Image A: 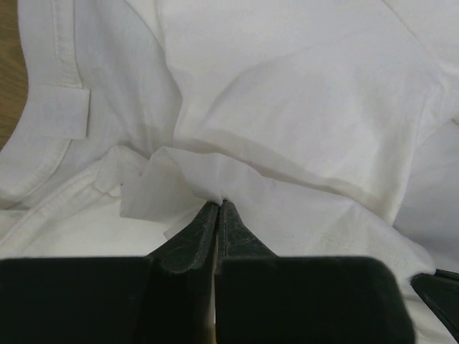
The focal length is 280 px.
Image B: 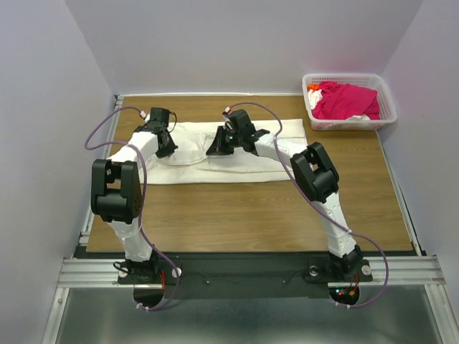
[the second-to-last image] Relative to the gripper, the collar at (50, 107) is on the left.
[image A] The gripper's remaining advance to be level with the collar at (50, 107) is 5.5 cm.
